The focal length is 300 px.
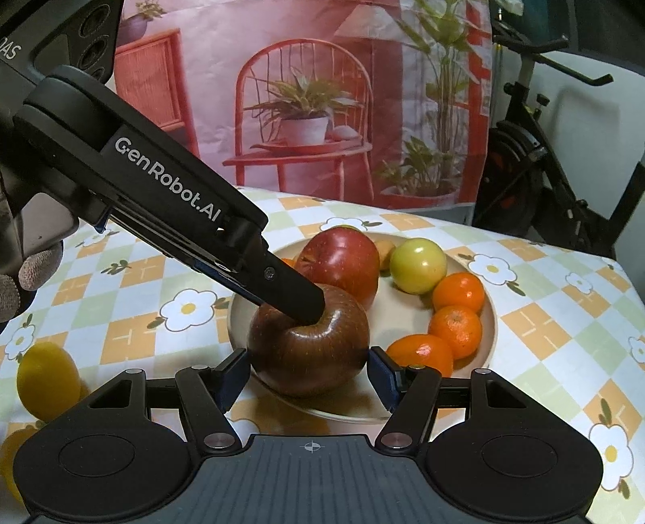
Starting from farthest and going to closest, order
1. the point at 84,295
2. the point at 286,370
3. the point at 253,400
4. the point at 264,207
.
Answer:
the point at 264,207, the point at 84,295, the point at 253,400, the point at 286,370

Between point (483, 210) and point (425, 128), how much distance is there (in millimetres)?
503

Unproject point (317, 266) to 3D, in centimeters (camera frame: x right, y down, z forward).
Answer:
(0.5, -1.0, 19.2)

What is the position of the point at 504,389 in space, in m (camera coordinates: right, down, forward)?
(0.058, 0.032, 0.072)

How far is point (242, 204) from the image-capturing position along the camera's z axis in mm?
77

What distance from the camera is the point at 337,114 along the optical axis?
79.5cm

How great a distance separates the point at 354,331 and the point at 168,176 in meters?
0.095

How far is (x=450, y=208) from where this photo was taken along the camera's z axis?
1.082 m

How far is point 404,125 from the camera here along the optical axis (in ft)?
2.803

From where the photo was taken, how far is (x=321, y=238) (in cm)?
20.6

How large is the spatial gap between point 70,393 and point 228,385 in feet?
0.506

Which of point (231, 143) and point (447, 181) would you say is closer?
point (231, 143)

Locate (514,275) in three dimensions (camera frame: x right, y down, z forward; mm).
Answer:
(214, -7, 262)

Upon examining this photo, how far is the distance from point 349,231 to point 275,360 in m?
0.114

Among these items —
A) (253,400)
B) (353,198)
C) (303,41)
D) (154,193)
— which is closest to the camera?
(154,193)

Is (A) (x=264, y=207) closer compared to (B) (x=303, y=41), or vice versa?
(A) (x=264, y=207)

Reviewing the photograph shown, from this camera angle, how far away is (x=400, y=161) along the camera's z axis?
3.054 feet

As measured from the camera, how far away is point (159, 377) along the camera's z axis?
19.5 cm

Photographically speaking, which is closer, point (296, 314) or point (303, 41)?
point (296, 314)

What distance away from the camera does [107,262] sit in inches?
13.13

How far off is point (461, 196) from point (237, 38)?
97.7cm

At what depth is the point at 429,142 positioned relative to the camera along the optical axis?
0.905 meters

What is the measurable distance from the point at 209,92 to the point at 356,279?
76.9cm
